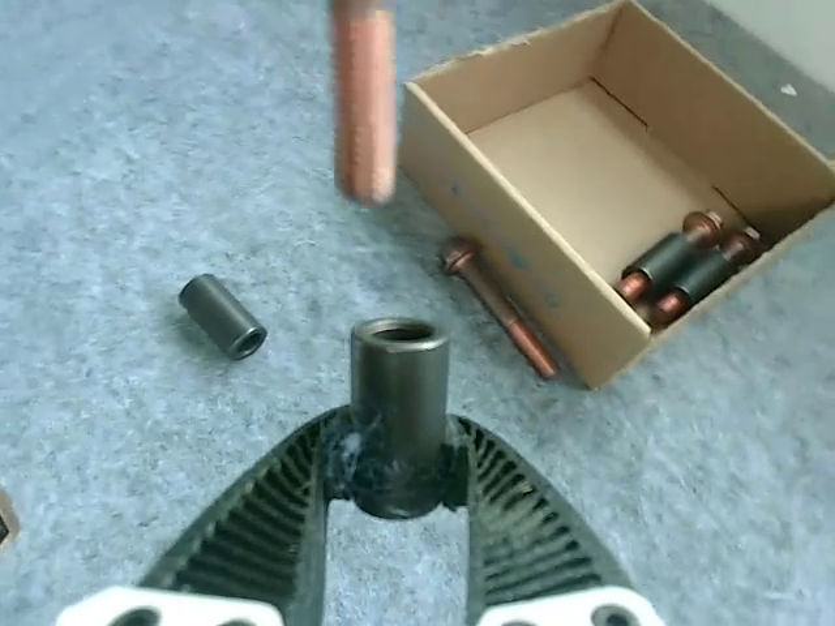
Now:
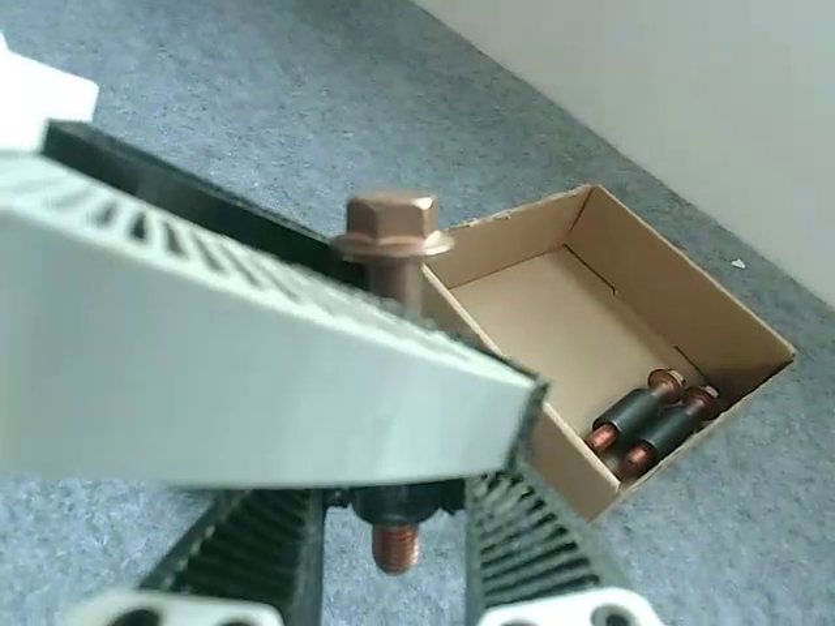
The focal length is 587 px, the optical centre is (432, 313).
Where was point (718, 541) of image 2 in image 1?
[750, 387]
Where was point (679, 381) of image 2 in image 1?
[717, 223]
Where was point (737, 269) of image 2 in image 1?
[787, 96]
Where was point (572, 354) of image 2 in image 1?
[599, 200]
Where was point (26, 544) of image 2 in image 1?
[41, 415]
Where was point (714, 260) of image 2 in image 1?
[762, 88]
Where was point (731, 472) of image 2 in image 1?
[767, 318]
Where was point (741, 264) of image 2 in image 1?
[792, 90]
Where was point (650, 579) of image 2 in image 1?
[678, 426]
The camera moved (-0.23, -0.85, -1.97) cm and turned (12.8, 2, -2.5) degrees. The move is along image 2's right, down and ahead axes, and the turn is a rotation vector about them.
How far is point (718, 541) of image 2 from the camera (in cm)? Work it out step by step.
Match in image 1: (750, 387)
Lens distortion: small
With the camera's turn undone = (750, 387) rotated by (-12.8, -2, 2.5) degrees = (735, 538)
Parallax in x = 735 − 718 = 17 px
Pixels from centre = 735 − 432 = 303 px
Depth = (focal length × move right − pixels from centre × move ahead) / parallax = (587 × (-0.23) − 303 × (-1.97)) / 17 = (-135.01 − (-596.91)) / 17 = 461.9 / 17 = 27.2 cm
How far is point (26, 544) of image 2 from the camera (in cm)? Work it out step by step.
Match in image 1: (41, 415)
Lens distortion: small
With the camera's turn undone = (41, 415) rotated by (-12.8, -2, 2.5) degrees = (-24, 543)
Parallax in x = -24 − 26 = -50 px
Pixels from centre = -24 − 432 = -456 px
Depth = (focal length × move right − pixels from centre × move ahead) / parallax = (587 × (-0.23) − (-456) × (-1.97)) / (-50) = (-135.01 − 898.32) / (-50) = -1033.33 / (-50) = 20.7 cm
